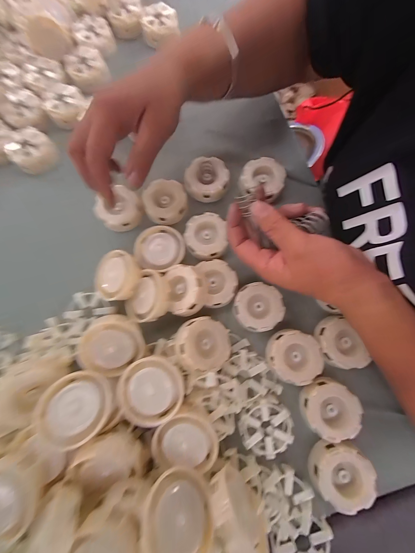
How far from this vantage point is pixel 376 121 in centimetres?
21.6

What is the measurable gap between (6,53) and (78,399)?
54.5cm

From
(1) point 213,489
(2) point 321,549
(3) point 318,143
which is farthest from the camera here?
(3) point 318,143

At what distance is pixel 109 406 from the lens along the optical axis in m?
0.212

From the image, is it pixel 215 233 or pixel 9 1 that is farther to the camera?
pixel 9 1

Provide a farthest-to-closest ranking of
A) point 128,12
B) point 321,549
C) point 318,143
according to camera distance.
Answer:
point 318,143
point 128,12
point 321,549

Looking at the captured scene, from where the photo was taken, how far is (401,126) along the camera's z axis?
198 millimetres

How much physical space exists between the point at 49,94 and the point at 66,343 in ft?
1.239

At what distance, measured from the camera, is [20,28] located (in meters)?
0.358

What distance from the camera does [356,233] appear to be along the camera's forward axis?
242 millimetres

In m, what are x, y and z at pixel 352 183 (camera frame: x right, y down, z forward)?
(0.162, -0.105, 0.237)

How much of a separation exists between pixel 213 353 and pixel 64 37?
1.710ft

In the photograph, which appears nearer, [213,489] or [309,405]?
[213,489]

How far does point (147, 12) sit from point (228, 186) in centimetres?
33.4

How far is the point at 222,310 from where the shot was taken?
0.283m

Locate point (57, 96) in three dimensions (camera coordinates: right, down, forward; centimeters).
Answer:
(-23.0, -27.5, 32.4)

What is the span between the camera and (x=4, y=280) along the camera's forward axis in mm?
329

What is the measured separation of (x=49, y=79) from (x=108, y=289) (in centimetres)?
35.1

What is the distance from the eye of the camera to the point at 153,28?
1.152 feet

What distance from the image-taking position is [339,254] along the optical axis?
0.178m

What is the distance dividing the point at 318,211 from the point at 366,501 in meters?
0.308

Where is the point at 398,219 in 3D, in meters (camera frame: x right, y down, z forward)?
(0.188, -0.056, 0.208)

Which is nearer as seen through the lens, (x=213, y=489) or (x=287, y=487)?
(x=213, y=489)
